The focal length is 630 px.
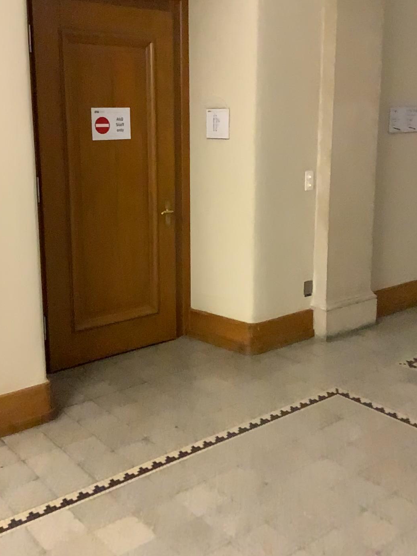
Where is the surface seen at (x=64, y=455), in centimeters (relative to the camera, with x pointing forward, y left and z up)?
(324, 72, -88)

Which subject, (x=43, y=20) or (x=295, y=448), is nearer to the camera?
(x=295, y=448)

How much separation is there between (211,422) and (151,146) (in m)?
1.95

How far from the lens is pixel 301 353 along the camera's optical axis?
463cm

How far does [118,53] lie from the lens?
13.4 feet

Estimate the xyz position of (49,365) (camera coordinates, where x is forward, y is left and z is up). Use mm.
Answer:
(4192, 1043, -570)

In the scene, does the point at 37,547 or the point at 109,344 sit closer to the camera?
the point at 37,547

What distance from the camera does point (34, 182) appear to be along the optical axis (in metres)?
3.37

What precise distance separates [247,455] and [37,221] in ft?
5.64

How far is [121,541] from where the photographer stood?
2.60 m

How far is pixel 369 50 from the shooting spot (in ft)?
15.3

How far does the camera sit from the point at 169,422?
141 inches

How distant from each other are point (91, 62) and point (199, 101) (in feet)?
2.84

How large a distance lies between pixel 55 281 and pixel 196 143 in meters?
1.43

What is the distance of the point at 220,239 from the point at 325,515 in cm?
225

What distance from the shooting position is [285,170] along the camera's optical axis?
14.8 feet

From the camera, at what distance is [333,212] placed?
4674mm

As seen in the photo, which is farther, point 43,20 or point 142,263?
point 142,263

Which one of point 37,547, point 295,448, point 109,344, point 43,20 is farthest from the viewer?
point 109,344

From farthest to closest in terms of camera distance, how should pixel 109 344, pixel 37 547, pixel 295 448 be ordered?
pixel 109 344 > pixel 295 448 > pixel 37 547

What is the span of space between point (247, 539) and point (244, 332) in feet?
6.61

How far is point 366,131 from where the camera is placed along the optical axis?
4772mm

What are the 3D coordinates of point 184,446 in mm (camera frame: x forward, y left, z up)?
(3338, 125, -861)
